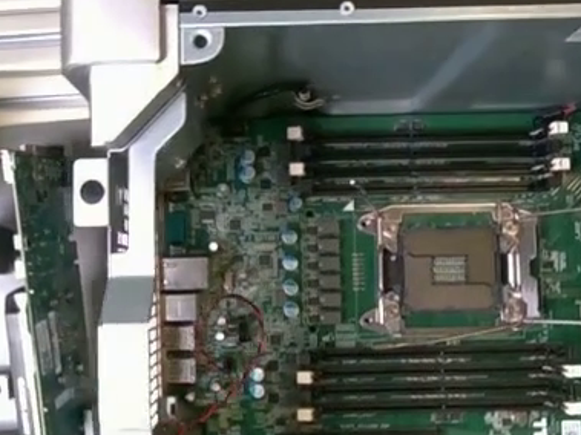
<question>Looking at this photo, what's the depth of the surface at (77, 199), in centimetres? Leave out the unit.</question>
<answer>21.3</answer>
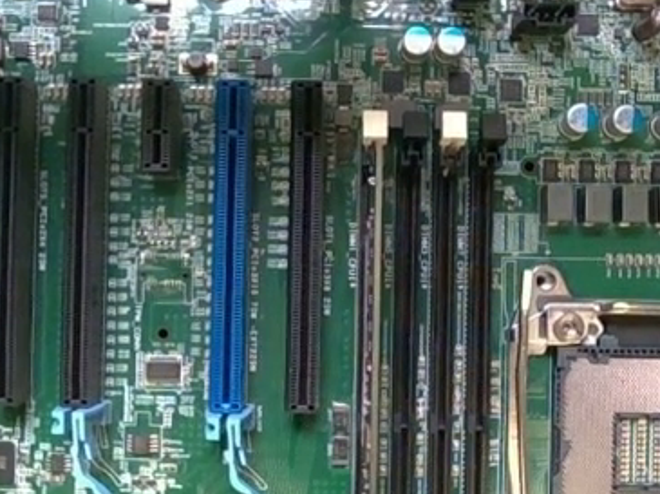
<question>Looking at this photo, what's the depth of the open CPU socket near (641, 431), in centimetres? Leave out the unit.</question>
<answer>20.0</answer>
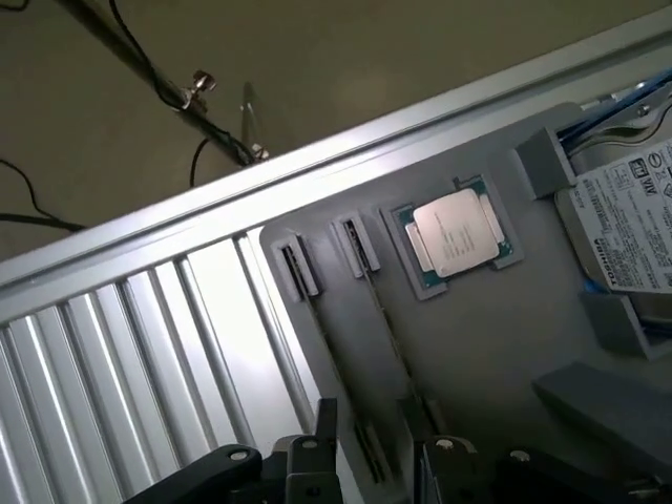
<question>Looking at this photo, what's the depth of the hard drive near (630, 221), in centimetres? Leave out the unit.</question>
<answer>17.9</answer>
